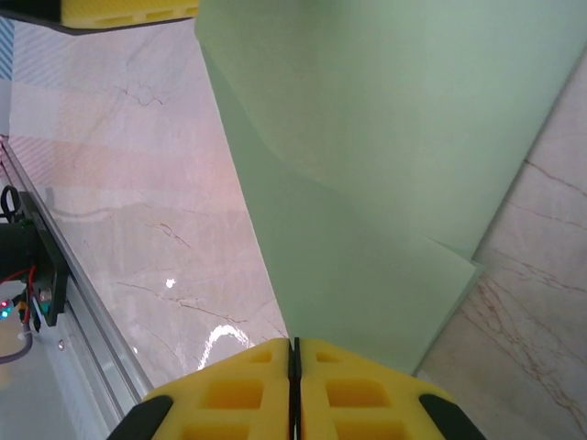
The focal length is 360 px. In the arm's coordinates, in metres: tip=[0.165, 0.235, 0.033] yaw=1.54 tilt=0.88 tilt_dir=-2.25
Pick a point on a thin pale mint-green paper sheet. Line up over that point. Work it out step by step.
Thin pale mint-green paper sheet: at (382, 119)
Where the gripper would land: (349, 336)
Offset right in the image ≈ 0.014 m
Offset up in the image ≈ 0.063 m
Image right, in the arm's axes = (cos(yaw), sin(yaw)) = (cos(1.54), sin(1.54)) = (0.031, 1.000)
Image up, in the arm's axes = (-sin(yaw), cos(yaw)) = (-1.000, 0.031)
Move = offset right · image right + offset up · image up = 0.014 · (0.031, 1.000) + 0.063 · (-1.000, 0.031) = (-0.063, 0.016) m
Goal = tip + move = (0.165, 0.235) + (-0.063, 0.016) = (0.102, 0.251) m
Distance to move = √((-0.063)² + 0.016²) = 0.065 m
Already lined up (within 0.02 m)? 0.065 ≥ 0.02, so no
